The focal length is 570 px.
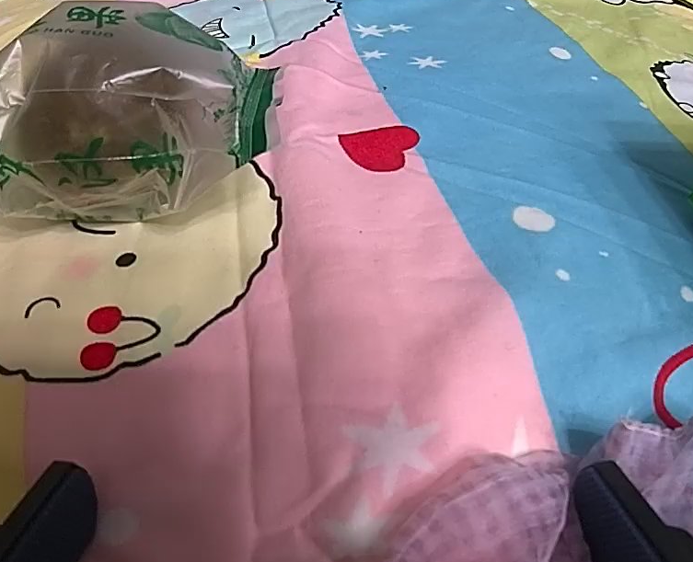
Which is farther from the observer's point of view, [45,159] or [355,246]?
[355,246]

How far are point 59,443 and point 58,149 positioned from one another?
0.069 metres

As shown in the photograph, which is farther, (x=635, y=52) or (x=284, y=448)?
(x=635, y=52)

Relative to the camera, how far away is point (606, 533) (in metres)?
0.086

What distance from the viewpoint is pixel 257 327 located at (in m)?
0.131

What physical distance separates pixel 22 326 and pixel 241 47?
0.510ft

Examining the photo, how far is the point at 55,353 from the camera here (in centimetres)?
12.4

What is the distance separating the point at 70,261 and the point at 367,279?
82mm

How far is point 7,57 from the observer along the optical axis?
0.385 feet

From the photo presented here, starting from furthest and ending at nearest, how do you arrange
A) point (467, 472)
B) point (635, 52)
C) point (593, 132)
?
1. point (635, 52)
2. point (593, 132)
3. point (467, 472)

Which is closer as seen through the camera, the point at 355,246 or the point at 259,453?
the point at 259,453

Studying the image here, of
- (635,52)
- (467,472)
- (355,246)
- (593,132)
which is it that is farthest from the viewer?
(635,52)

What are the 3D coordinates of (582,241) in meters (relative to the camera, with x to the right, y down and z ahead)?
(0.069, -0.012, 0.154)

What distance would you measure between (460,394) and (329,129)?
106 millimetres

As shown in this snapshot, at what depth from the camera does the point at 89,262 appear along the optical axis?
143mm

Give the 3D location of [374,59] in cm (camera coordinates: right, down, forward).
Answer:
(1.2, -9.2, 22.3)

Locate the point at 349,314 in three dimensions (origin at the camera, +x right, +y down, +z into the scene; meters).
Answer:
(0.001, 0.008, 0.132)

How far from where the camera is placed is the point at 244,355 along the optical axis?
0.126 meters

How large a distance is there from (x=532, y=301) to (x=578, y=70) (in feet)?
0.501

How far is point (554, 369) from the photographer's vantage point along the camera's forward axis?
0.124m

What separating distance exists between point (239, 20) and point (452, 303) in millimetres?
191

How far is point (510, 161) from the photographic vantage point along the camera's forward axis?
0.178 meters

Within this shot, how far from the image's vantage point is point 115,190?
13.4cm
